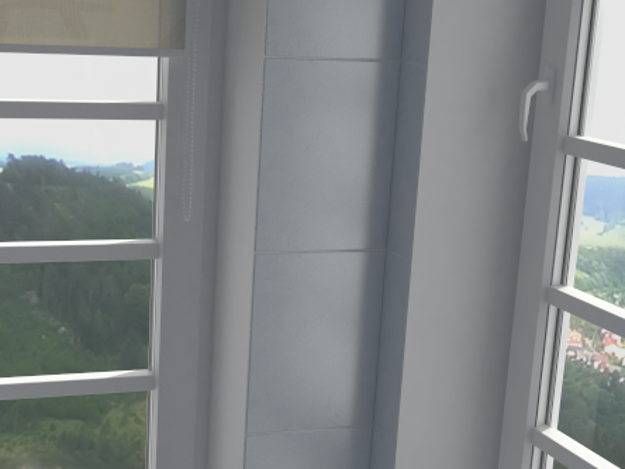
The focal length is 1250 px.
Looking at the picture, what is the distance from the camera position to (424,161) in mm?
2129

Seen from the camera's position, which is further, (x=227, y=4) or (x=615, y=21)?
(x=227, y=4)

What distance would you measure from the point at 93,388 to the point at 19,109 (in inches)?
21.0

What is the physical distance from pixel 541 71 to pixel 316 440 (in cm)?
76

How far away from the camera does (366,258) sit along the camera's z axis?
2236 mm

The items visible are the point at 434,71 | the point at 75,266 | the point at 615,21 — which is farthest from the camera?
the point at 75,266

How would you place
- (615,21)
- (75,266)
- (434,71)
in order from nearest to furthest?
(615,21) < (434,71) < (75,266)

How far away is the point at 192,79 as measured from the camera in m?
2.24

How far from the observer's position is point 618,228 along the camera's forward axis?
196 cm

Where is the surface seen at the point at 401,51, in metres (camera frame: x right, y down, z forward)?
(0.15, -0.31, 2.18)

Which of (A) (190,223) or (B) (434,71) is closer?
(B) (434,71)

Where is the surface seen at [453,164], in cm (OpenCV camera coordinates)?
(24, -12, 215)

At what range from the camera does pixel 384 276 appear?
7.40ft

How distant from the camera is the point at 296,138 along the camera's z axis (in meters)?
2.14

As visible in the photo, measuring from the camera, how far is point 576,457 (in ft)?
6.77

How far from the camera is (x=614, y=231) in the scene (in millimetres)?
1974

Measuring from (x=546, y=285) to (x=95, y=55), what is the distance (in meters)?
0.88

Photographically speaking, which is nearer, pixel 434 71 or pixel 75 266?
pixel 434 71

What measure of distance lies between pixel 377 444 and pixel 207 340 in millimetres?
381

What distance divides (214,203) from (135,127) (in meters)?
0.21

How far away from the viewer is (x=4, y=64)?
2.13 meters

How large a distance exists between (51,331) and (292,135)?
22.5 inches

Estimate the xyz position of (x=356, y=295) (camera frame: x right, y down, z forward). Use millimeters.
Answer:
(79, 109, 2242)
